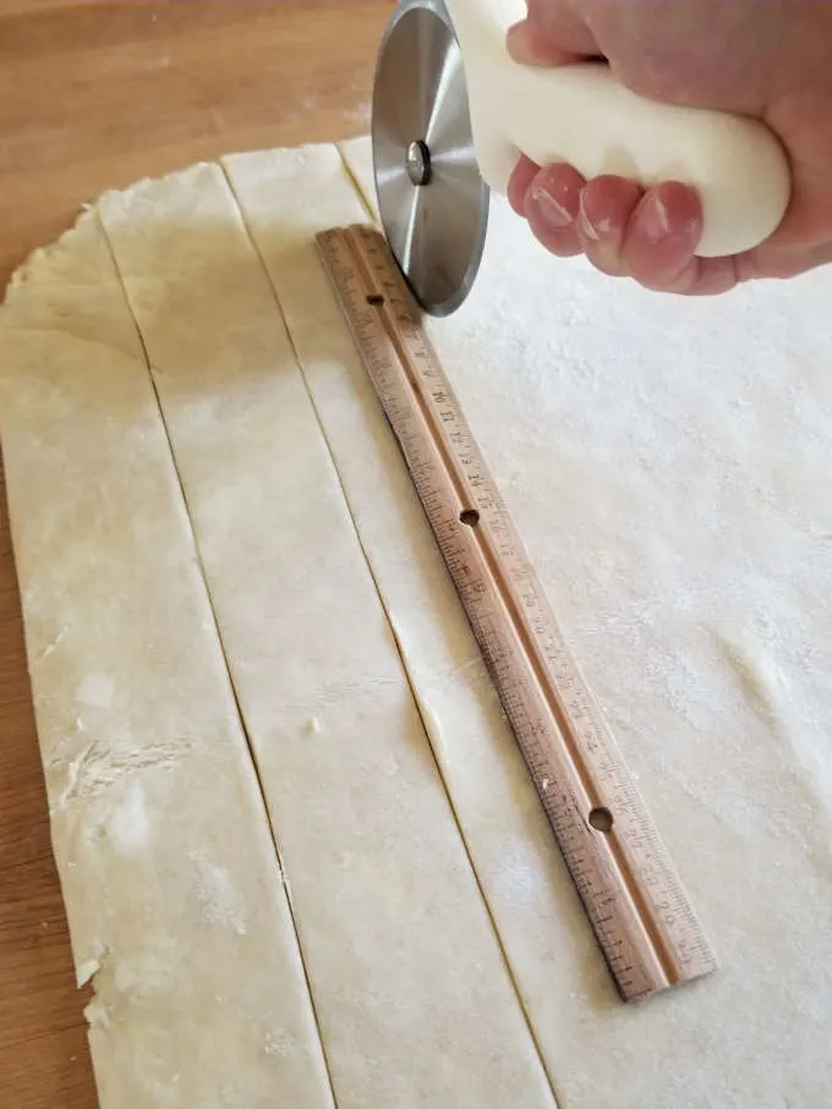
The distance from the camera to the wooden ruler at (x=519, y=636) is 49.7 cm.
